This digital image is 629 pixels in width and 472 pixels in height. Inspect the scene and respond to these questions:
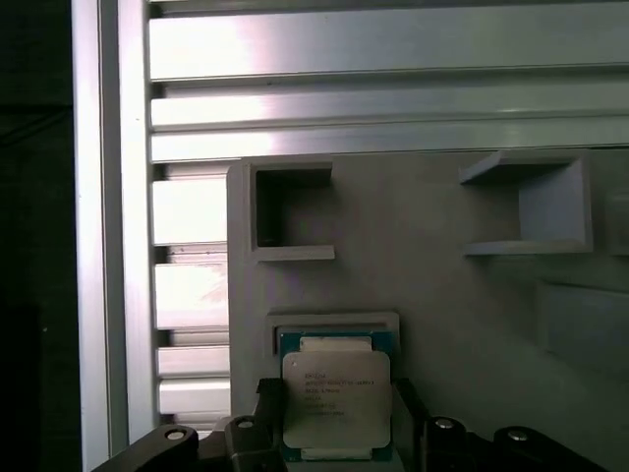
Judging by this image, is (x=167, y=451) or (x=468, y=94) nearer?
(x=167, y=451)

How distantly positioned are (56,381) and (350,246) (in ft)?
3.770

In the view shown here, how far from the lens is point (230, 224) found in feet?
0.595

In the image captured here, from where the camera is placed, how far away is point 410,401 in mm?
132

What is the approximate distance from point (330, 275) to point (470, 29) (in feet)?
0.450

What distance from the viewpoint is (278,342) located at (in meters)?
0.160

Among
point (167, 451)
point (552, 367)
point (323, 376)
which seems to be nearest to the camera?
point (167, 451)

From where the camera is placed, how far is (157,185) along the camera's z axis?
188 mm

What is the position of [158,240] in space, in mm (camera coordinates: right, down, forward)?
(-74, 0, 187)

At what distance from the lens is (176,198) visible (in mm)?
187

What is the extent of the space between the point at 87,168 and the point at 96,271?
0.164 feet

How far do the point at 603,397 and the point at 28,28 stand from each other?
1422mm

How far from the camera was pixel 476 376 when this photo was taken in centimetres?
17.7

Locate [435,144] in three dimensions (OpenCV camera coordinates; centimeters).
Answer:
(5.9, -4.6, 18.7)

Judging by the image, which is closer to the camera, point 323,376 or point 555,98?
point 323,376

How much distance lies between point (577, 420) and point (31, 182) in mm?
1257

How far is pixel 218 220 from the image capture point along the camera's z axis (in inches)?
7.35

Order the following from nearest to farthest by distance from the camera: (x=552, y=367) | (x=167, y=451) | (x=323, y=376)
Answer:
(x=167, y=451) < (x=323, y=376) < (x=552, y=367)

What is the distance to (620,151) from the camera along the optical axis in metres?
0.181

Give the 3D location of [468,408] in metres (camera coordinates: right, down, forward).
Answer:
(0.071, 0.077, 0.177)

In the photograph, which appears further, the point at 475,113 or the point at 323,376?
the point at 475,113

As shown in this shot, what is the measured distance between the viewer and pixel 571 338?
157 mm

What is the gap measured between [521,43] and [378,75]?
7.1 centimetres
